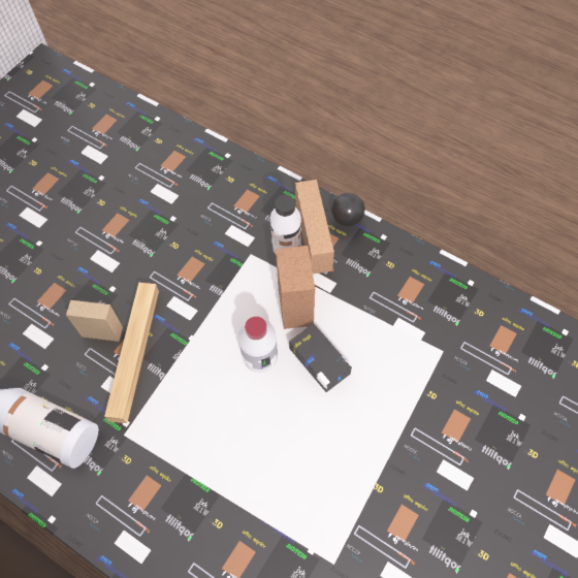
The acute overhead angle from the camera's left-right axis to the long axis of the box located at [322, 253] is 80 deg.
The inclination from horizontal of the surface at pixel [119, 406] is 1 deg.
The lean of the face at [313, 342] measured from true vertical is 90 deg.
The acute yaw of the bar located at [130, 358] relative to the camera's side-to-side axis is 83 deg.
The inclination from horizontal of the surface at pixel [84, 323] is 90 deg.
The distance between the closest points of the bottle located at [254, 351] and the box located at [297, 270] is 1 inch.
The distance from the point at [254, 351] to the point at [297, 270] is 5 inches.
